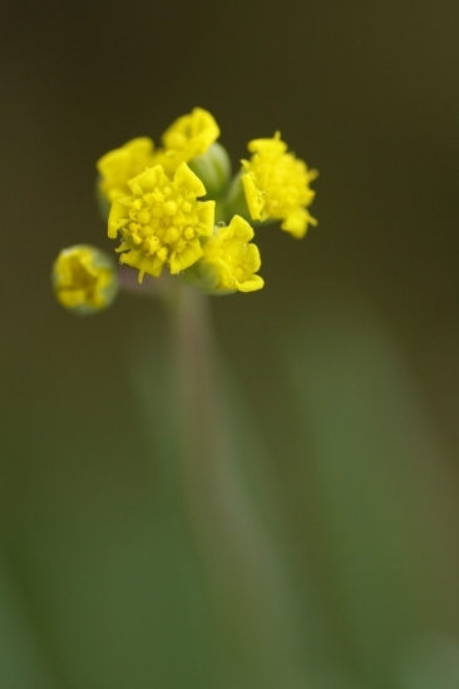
What's the biggest dimension of the yellow flower cluster at <187, 213> (centimetres)? Just the number.
Answer:
1.4
Looking at this photo, what's the depth of the flower bud at <84, 279> (centimetres)? Just the number.
Answer:
6.6
